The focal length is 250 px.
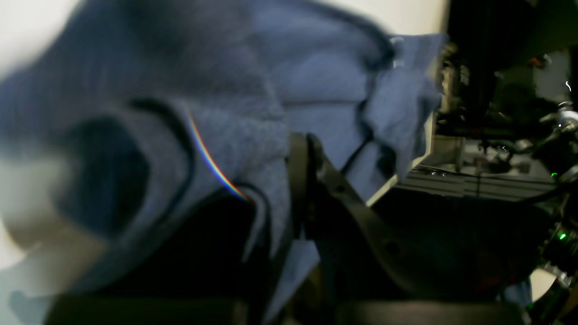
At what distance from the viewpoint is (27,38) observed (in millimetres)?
87

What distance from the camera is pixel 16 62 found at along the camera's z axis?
0.09 meters
